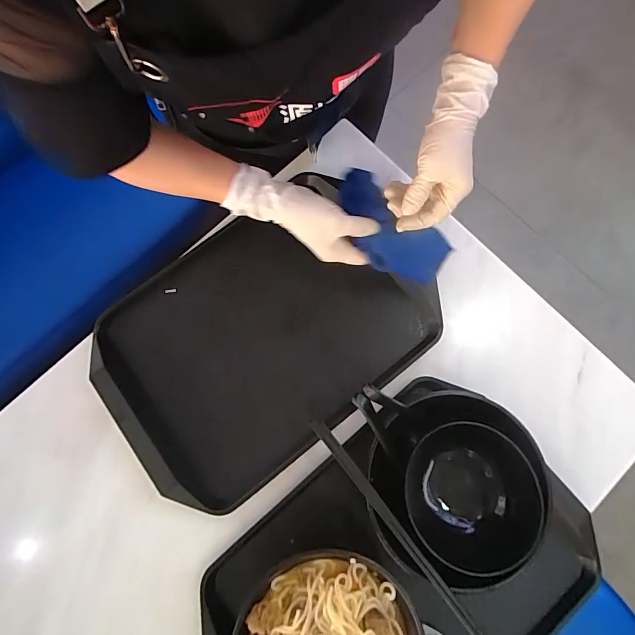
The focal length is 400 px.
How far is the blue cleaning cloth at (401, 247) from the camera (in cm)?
46.7
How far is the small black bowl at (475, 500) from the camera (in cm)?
43.2
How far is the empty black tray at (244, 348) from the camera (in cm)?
52.5
